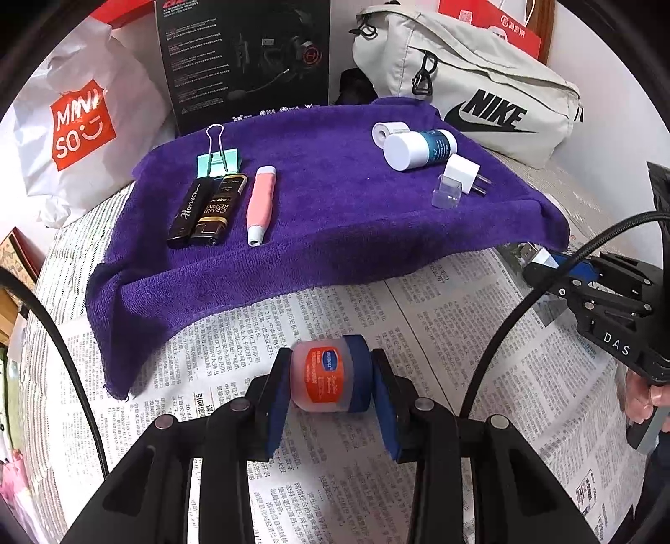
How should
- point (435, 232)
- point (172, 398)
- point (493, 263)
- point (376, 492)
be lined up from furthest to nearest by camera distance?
point (493, 263) → point (435, 232) → point (172, 398) → point (376, 492)

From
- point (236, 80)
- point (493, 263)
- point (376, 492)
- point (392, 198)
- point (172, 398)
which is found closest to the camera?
point (376, 492)

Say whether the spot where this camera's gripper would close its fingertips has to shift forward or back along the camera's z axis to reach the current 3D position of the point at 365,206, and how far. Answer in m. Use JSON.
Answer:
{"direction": "forward", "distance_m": 0.053}

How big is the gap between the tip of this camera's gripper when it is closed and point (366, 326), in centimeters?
2.5

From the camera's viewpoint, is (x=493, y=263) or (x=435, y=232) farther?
(x=493, y=263)

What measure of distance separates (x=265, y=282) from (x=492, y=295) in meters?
0.144

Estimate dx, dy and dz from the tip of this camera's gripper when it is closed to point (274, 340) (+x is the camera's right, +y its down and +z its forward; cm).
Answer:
(-3.0, -0.8, 0.1)

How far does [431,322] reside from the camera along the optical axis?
0.453 ft

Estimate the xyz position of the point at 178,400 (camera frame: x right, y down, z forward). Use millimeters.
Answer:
(-81, 59, 110)

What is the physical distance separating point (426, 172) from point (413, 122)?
10.3cm

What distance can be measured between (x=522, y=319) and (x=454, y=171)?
135mm

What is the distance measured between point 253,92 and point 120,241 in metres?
0.254

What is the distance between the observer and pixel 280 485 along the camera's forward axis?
9.0cm

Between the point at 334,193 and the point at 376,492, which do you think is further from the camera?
the point at 334,193

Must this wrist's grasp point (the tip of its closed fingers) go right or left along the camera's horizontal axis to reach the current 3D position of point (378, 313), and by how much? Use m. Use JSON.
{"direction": "right", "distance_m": 0.026}

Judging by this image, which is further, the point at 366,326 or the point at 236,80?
the point at 236,80

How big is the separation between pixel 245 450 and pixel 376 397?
58 mm

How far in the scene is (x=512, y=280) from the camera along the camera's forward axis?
6.15 inches

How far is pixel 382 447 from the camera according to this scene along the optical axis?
3.98 inches

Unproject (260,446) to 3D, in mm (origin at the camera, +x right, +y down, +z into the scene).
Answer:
(-21, 47, 64)

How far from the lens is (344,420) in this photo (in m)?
0.109

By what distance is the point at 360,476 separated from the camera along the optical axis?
3.67 inches

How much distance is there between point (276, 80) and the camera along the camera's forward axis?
9.55 inches

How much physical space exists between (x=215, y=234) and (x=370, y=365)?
126mm

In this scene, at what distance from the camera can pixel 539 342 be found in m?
0.127

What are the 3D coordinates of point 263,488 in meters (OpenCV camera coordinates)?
(-0.031, 0.091, 0.088)

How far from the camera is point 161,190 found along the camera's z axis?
0.183m
